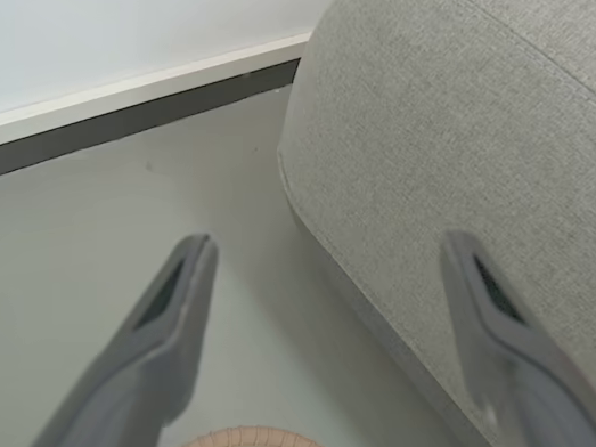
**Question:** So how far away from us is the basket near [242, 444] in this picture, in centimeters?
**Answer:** 30.8

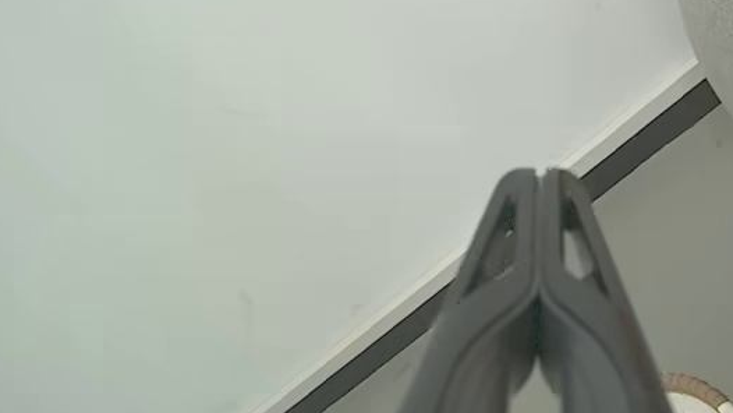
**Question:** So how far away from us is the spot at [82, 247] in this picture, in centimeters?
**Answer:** 87.9

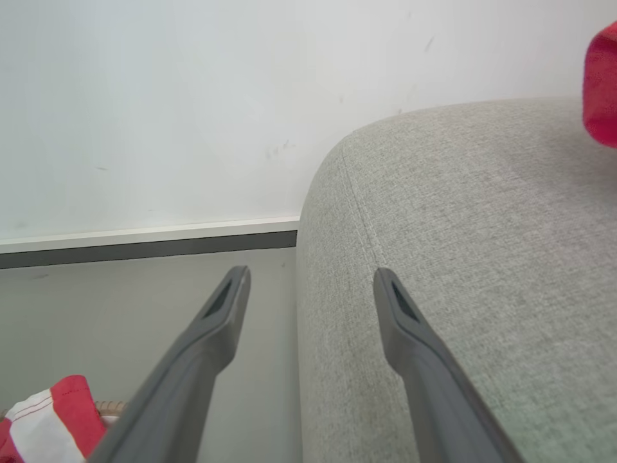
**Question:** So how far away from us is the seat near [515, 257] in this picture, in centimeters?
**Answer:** 11.5

